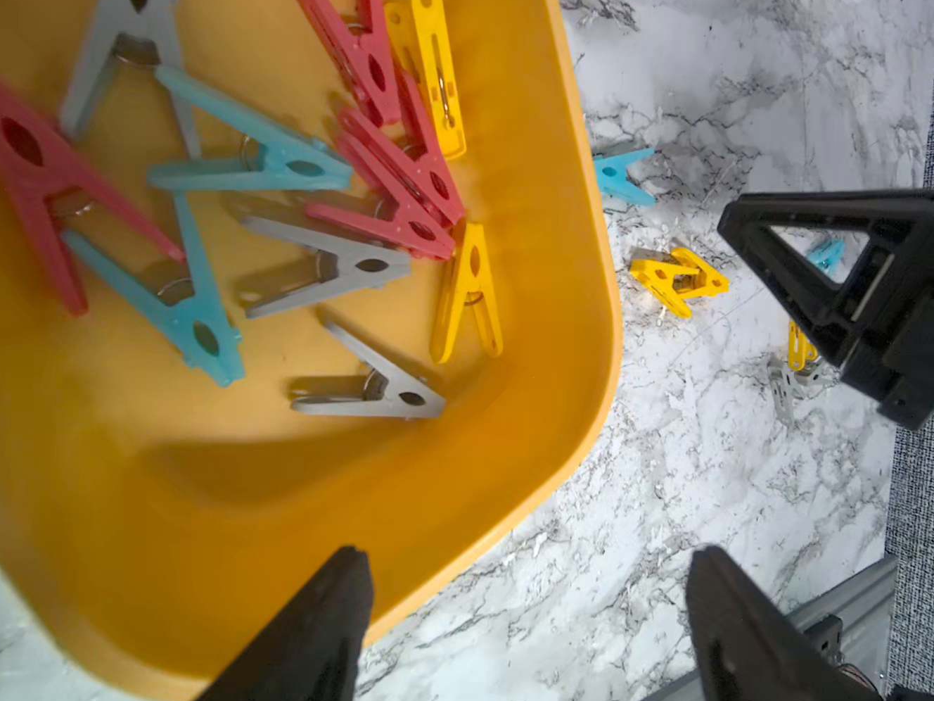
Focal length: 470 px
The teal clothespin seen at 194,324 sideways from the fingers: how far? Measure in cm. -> left by 9.5 cm
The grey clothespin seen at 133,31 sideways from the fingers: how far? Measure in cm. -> left by 10.3 cm
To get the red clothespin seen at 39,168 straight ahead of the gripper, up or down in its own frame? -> up
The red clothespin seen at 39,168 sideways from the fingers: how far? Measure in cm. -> left by 11.8 cm
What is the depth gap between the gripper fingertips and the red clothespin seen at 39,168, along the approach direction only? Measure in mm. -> 55 mm
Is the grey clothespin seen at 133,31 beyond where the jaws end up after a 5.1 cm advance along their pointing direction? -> yes
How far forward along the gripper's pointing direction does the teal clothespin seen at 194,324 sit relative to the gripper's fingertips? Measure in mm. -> 58 mm
